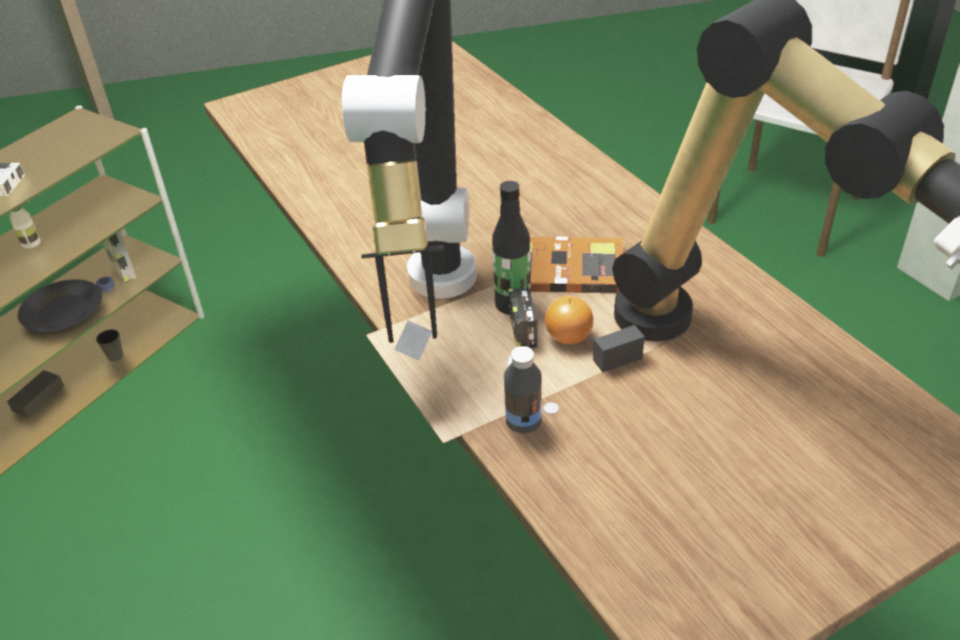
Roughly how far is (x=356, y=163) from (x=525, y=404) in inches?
31.99

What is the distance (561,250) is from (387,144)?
48.6 centimetres

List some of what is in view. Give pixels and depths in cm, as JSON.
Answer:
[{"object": "block", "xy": [413, 340], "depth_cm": 134.5}]

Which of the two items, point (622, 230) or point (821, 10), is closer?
point (622, 230)

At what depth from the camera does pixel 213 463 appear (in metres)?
2.584

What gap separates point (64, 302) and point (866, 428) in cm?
225.1

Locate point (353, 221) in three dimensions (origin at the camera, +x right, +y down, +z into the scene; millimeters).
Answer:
(-236, -184, 1789)

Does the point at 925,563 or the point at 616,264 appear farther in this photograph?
the point at 616,264

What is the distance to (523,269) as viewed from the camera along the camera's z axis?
1511 mm

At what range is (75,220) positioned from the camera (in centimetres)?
268.6

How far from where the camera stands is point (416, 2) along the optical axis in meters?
1.300

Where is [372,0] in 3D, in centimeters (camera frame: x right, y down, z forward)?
(-48.5, -144.2, 432.4)

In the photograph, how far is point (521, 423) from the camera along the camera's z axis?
1.358 m

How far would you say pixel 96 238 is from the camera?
2616 mm

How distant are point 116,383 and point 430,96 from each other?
1791 mm

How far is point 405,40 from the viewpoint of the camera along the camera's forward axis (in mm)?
1284

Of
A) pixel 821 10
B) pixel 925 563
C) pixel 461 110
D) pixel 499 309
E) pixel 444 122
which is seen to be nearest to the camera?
pixel 925 563

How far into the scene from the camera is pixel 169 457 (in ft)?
8.553
